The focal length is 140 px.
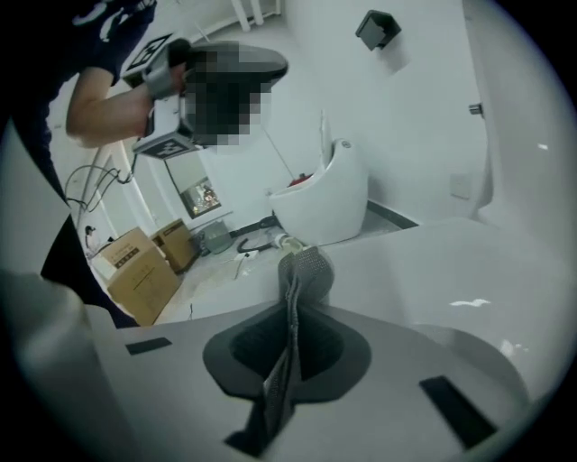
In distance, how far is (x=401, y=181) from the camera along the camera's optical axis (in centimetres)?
66.1

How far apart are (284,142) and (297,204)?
103.9cm

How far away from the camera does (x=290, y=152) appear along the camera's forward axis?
1.429 meters

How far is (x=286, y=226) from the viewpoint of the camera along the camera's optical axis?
98.0 cm

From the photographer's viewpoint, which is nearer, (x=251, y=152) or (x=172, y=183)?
(x=251, y=152)

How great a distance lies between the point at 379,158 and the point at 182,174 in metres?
2.524

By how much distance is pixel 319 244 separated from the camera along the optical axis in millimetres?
954

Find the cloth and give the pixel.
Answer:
(302,271)

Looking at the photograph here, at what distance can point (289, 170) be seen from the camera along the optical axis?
1.513 meters

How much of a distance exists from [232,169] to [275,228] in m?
0.930

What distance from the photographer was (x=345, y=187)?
2.339ft

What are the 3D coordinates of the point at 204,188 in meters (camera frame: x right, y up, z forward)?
(-1.298, 0.641, 1.776)

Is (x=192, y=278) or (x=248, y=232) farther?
(x=248, y=232)

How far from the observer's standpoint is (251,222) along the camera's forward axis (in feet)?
5.929

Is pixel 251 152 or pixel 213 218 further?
pixel 213 218

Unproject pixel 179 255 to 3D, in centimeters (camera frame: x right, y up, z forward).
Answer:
(-137.2, -30.0, 138.9)

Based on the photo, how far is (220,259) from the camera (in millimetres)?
1380

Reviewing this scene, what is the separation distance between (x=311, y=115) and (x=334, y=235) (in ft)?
4.500
